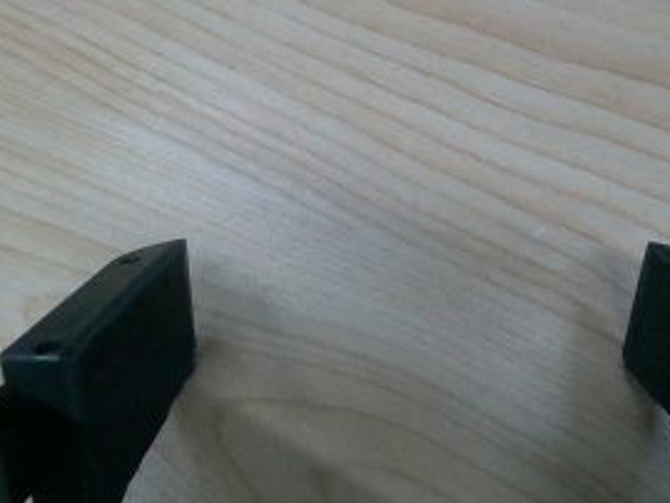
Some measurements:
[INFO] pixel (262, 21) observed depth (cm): 14
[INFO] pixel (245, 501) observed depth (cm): 9
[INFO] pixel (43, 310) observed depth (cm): 11
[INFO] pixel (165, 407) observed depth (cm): 8
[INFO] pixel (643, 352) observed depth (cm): 9
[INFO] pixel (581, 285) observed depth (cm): 10
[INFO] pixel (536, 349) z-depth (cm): 10
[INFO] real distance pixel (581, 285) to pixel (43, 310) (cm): 11
